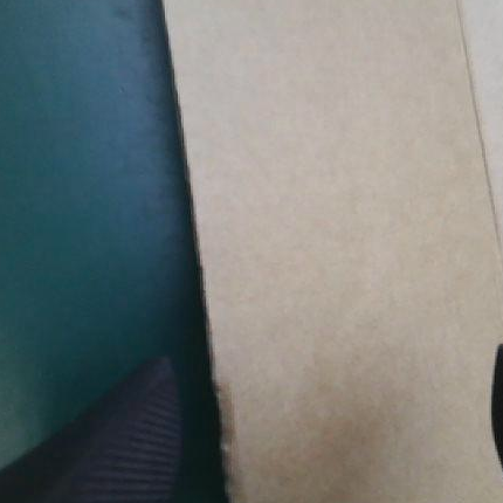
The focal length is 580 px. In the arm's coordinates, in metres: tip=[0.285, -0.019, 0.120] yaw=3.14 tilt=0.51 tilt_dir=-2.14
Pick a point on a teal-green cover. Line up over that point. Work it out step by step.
Teal-green cover: at (66, 224)
Going straight down, the gripper lands at: (291, 364)
Error right in the picture ≈ -0.057 m
Error up in the picture ≈ 0.040 m
Picture right, in the arm's axes = (cos(yaw), sin(yaw)) = (cos(3.14), sin(3.14)) = (-1.000, 0.002)
Picture up, in the arm's axes = (-sin(yaw), cos(yaw)) = (-0.002, -1.000)
Move = error right · picture right + error up · picture up = -0.057 · (-1.000, 0.002) + 0.040 · (-0.002, -1.000) = (0.057, -0.040) m
Goal = tip + move = (0.285, -0.019) + (0.057, -0.040) = (0.342, -0.059) m
Distance to move = √(0.057² + (-0.040)²) = 0.070 m
Lined up already (within 0.02 m)? 0.070 ≥ 0.02, so no
